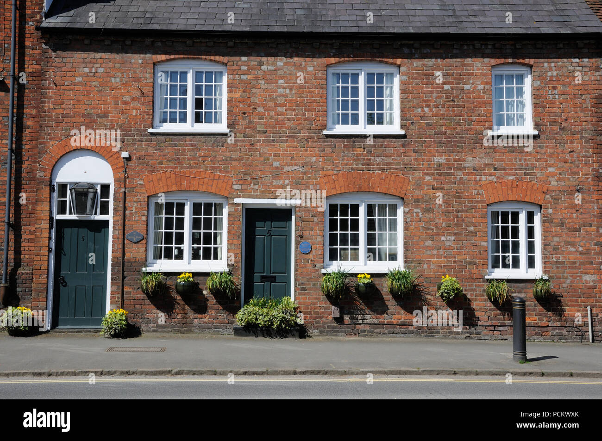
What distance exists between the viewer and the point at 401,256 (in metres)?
11.9

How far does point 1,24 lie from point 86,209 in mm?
4581

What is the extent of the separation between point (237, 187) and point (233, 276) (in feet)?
6.48

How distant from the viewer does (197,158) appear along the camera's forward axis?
11.8 meters

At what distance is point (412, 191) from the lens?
11.9 metres

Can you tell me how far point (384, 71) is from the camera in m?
12.2

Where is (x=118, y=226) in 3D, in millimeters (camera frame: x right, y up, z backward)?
(-4014, -132, -11609)

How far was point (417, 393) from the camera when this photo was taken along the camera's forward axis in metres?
7.21

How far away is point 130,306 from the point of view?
37.8 feet

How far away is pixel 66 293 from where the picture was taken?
38.0 feet

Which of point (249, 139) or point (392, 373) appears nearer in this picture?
point (392, 373)

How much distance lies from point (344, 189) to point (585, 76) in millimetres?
6155

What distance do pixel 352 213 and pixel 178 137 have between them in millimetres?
4267

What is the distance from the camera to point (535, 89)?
1207 cm

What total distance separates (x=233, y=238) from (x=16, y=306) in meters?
4.88

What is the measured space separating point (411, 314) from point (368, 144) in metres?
3.93

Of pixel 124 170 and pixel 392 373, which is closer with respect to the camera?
pixel 392 373

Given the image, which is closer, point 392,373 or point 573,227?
point 392,373

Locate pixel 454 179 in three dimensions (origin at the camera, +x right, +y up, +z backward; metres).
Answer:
(3.46, 0.93, -11.91)

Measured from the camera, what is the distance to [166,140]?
11828 millimetres

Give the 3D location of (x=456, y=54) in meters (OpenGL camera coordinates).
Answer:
(3.57, 3.81, -12.11)
